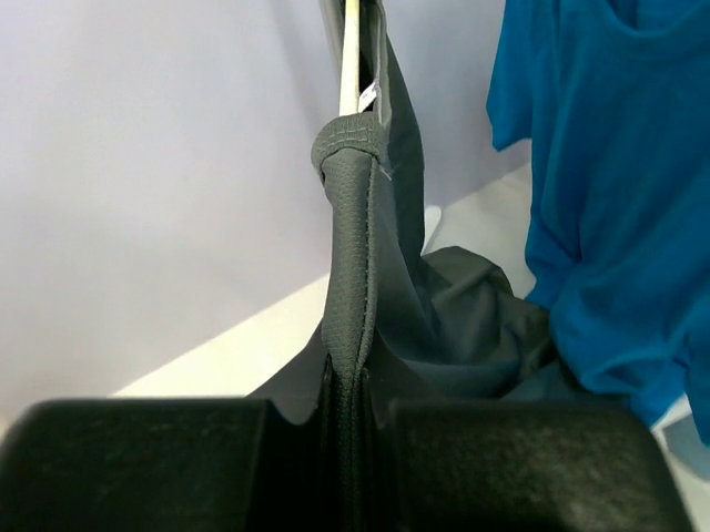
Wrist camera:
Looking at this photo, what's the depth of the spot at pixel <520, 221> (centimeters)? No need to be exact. 67
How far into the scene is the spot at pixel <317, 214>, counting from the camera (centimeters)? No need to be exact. 63
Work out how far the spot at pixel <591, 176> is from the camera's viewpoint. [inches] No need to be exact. 16
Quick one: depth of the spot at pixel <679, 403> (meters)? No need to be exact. 0.40
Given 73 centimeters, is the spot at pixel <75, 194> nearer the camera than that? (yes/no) Yes
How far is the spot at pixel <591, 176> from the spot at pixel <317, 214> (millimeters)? 356
